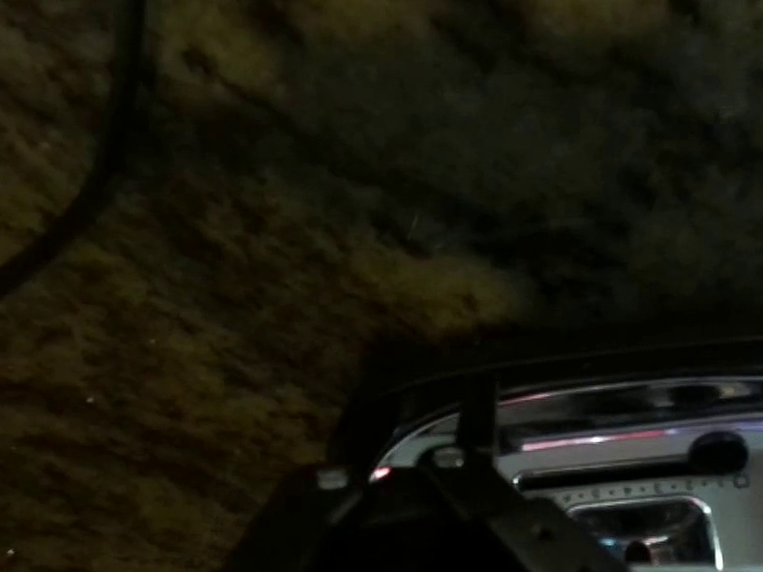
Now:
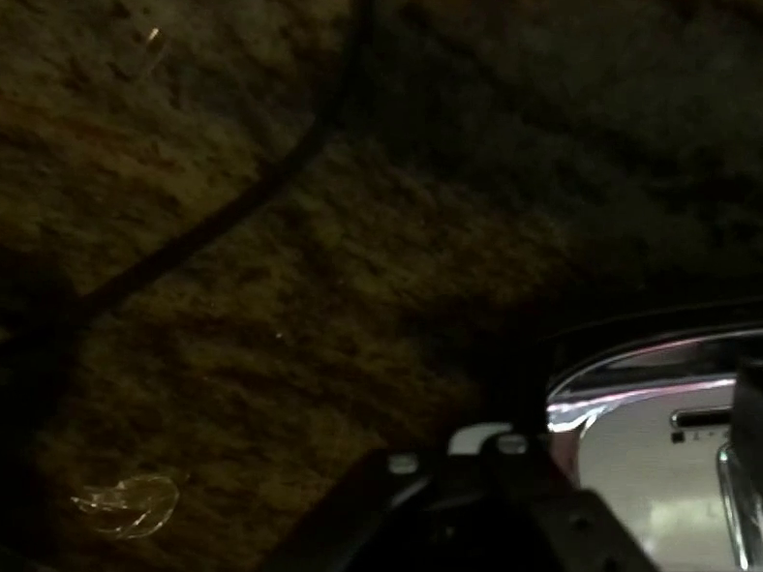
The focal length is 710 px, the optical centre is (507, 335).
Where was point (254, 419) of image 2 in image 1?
[75, 491]
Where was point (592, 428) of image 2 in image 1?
hidden
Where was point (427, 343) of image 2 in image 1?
[258, 405]
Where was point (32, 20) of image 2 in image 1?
out of view
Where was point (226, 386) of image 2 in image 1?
[38, 456]
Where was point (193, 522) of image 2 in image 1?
out of view
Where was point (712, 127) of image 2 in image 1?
[528, 181]
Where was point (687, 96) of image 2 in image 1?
[499, 149]
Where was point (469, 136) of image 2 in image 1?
[274, 188]
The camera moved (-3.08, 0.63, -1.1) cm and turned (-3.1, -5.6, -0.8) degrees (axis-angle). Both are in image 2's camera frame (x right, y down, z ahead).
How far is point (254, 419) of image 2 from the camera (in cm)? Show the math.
In image 1: (75, 491)
Lens distortion: small
Without the rotation = (75, 491) rotated by (3.1, 5.6, 0.8) degrees = (167, 439)
Parallax in x = 167 - 254 = -87 px
Pixels from centre = 167 - 507 = -340 px
Depth = (focal length · move right - pixels from centre · move ahead) / parallax = (710 · (-3.08) - (-340) · (-1.1)) / (-87) = (-2186.8 - 374) / (-87) = -2560.8 / (-87) = 29.4 cm
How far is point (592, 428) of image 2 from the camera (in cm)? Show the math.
In image 1: hidden, so can't triangulate
Depth ≈ 19.3 cm
